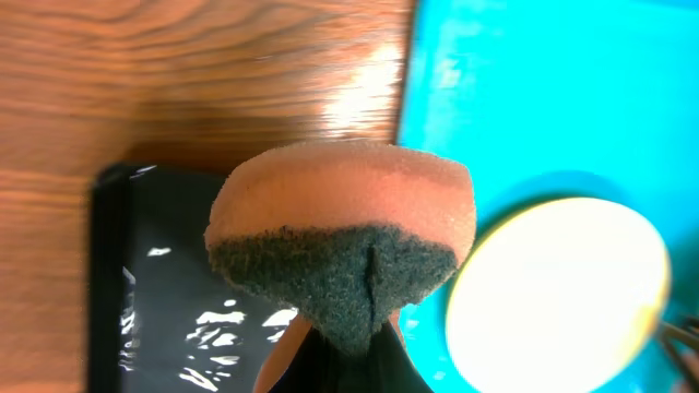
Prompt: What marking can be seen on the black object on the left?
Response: White printed shapes

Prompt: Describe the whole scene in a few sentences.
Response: A close-up view looks down on a brown wooden surface with a bright blue area on the right. In the middle is a soft-looking orange and dark grey-green object, pinched or folded, with dark gripper tips at the bottom edge. A black object with white markings lies on the left, and a blurry round white object sits on the blue area.

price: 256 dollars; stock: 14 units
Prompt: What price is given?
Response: The price given is 256 dollars.

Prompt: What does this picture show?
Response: It shows a folded, two-coloured spongy object at the gripper, above a wooden surface with a black item, a blue area and a round white object.

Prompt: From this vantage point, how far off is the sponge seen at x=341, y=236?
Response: Around 6.6 centimetres.

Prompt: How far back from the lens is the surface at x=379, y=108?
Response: Around 24.3 centimetres.

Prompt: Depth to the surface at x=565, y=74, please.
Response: Around 25.3 centimetres.

